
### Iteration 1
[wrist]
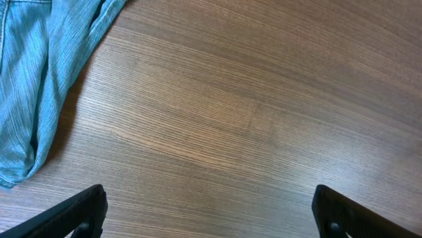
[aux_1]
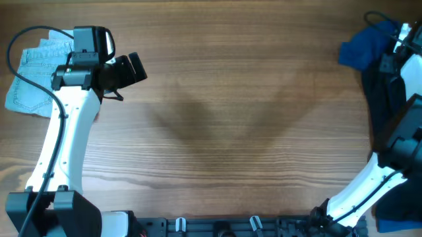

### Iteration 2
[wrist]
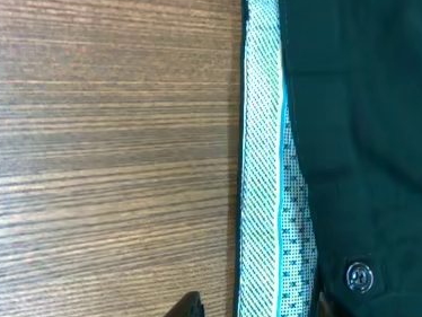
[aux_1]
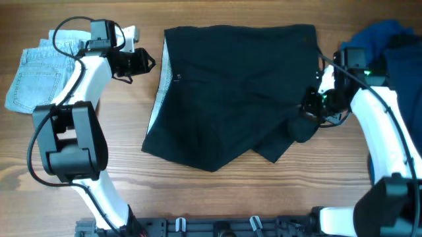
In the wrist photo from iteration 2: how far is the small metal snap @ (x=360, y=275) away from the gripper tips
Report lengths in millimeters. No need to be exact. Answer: 103
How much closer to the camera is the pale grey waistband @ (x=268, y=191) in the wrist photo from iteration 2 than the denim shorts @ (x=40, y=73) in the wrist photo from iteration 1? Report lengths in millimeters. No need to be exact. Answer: 52
